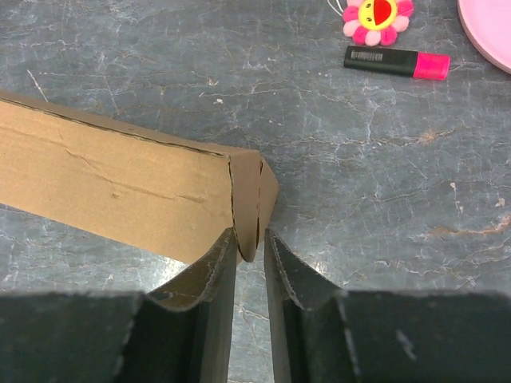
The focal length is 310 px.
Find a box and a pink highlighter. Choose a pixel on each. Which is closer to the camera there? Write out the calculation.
Box: pixel (156, 191), depth ≈ 15.9 cm
Pink highlighter: pixel (413, 64), depth ≈ 32.2 cm
Compare the depths: 15.9 < 32.2
Closer: box
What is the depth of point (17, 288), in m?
0.356
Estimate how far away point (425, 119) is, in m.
0.330
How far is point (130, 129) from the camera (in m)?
0.165
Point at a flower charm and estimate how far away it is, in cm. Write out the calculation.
Pixel: (375, 21)
Opposite edges: (345, 23), (408, 23)
Size in pixels = 408 - 345 = 63 px
Actual size ≈ 6.5 cm
Depth = focal length · actual size / size in pixels = 310 · 6.5 / 63 = 32.0 cm
